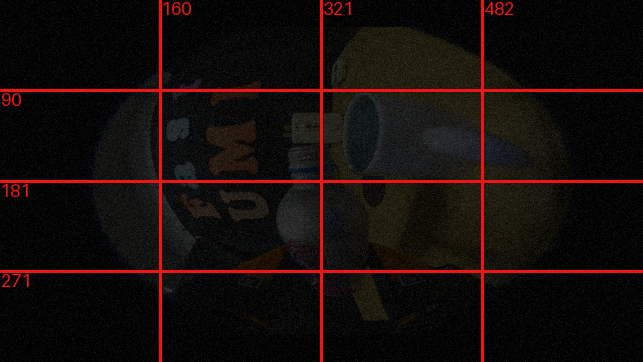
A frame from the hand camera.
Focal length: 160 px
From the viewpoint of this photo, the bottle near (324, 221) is 3.7 inches away.
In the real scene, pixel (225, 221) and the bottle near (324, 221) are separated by 51.8 inches, point to point.
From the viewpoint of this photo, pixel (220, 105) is 24.6 inches away.
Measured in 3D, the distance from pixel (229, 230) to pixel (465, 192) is 57.8 inches.
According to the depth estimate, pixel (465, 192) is 4.3 inches from the camera.
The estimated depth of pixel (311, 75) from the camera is 24.9 inches.
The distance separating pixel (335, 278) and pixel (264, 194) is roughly 39.5 inches.
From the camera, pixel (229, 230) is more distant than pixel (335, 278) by 41.8 inches.
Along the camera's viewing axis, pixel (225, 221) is 43.6 inches out.
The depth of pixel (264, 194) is 40.5 inches.
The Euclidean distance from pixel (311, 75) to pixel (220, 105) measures 19.6 inches.
